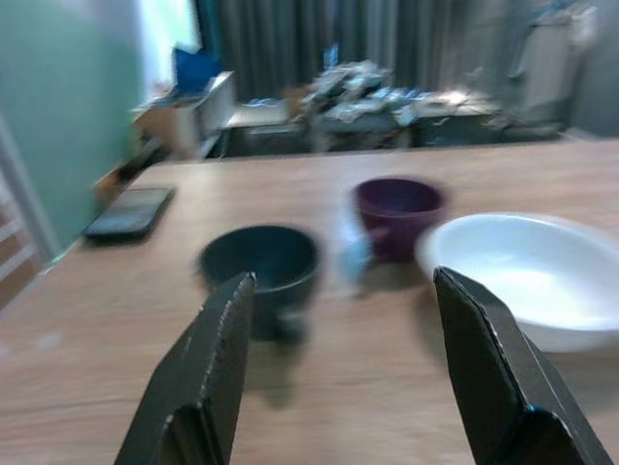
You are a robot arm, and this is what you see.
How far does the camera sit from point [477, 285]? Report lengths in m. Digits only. 0.091
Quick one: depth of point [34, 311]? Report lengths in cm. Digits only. 40.8
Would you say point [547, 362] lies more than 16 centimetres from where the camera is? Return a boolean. False
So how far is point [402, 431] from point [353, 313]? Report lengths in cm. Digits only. 12.2
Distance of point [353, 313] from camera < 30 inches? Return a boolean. True
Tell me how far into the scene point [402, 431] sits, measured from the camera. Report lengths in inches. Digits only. 10.2
